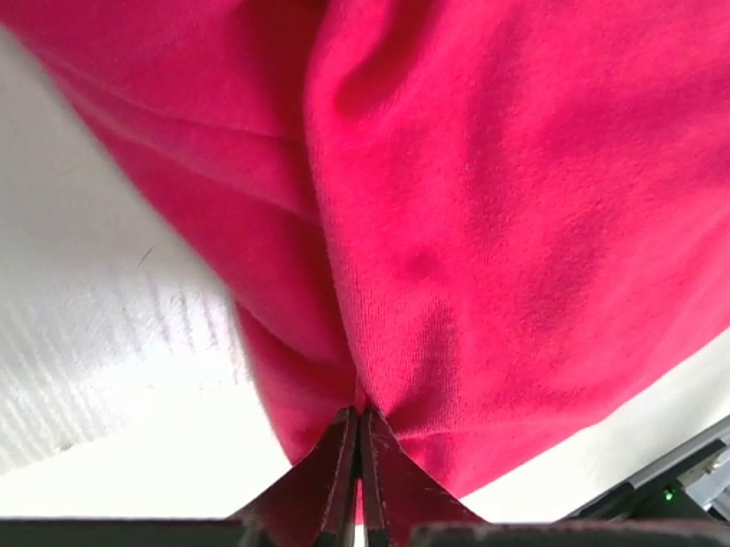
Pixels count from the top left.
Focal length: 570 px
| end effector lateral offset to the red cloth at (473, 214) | right: 1 in |
